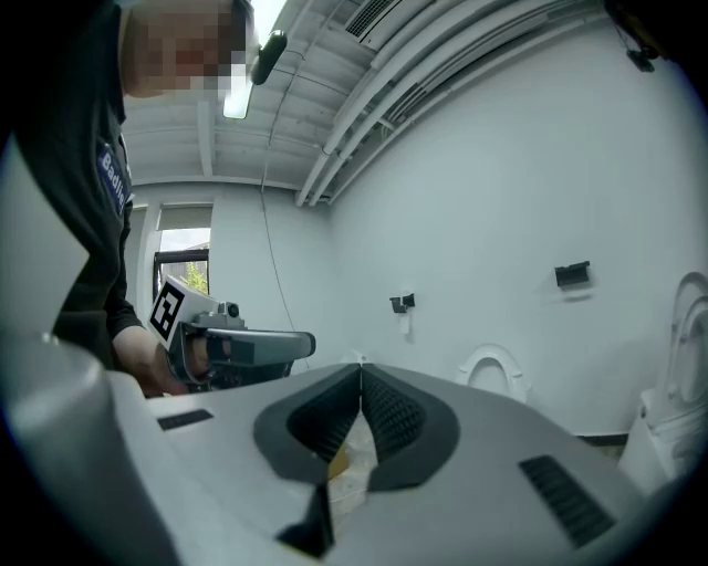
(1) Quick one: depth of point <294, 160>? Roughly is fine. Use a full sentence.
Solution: In this image, the depth of point <294, 160> is roughly 185 cm.
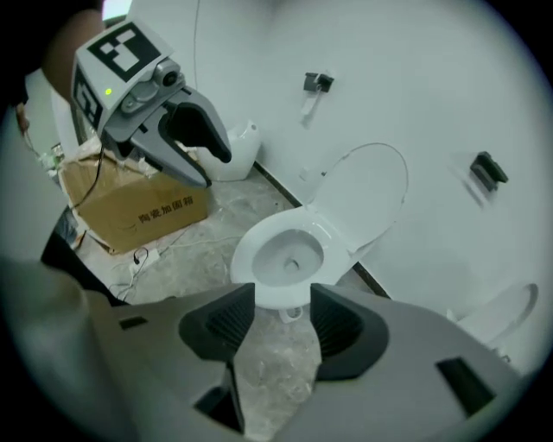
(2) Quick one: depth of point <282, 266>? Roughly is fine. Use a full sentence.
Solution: In this image, the depth of point <282, 266> is roughly 70 cm.
